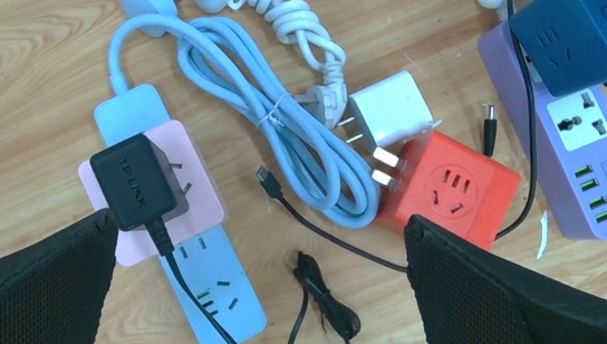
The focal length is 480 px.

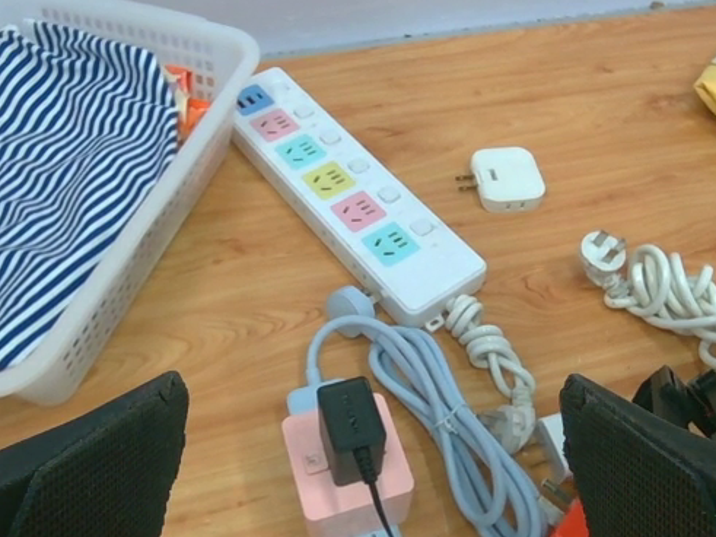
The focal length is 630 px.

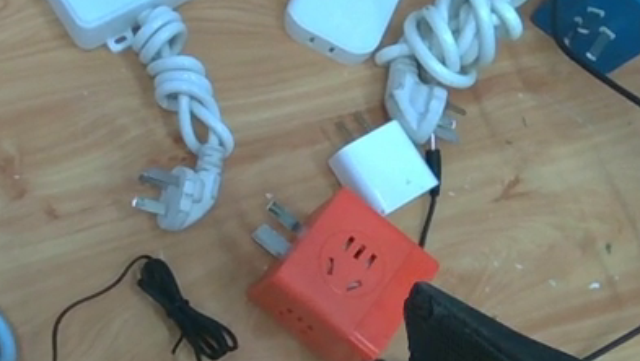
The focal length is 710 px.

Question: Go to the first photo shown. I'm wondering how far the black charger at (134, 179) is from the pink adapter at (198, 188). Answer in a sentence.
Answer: The actual distance between the pink adapter at (198, 188) and the black charger at (134, 179) is close to 52mm.

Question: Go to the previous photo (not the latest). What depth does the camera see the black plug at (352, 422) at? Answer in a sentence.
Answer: Measured from the camera, the black plug at (352, 422) is 289mm away.

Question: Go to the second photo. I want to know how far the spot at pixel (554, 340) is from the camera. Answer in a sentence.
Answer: The estimated depth of the spot at pixel (554, 340) from the camera is 473mm.

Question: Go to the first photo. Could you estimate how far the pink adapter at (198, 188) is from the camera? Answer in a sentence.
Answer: The depth at the pink adapter at (198, 188) is 243mm.

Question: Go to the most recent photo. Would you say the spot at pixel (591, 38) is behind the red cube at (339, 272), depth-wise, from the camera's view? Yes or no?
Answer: yes

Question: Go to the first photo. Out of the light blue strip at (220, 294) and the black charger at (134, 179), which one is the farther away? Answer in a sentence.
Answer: Of the two, the light blue strip at (220, 294) and the black charger at (134, 179), the farther is the light blue strip.

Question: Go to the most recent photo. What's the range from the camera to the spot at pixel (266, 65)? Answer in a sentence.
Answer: From the lens, the spot at pixel (266, 65) is about 408mm away.

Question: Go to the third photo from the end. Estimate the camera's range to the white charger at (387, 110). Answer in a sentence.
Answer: The estimated depth of the white charger at (387, 110) from the camera is 320mm.

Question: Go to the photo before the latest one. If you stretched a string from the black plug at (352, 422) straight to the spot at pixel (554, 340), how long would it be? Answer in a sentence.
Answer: Going straight from the black plug at (352, 422) to the spot at pixel (554, 340) covers 239mm.

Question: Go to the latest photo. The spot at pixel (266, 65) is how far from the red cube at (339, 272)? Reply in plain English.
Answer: Straight-line distance, the red cube at (339, 272) to the spot at pixel (266, 65): 144mm.

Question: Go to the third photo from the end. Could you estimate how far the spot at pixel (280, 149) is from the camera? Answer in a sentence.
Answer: From the look of it, the spot at pixel (280, 149) is 310mm from the camera.

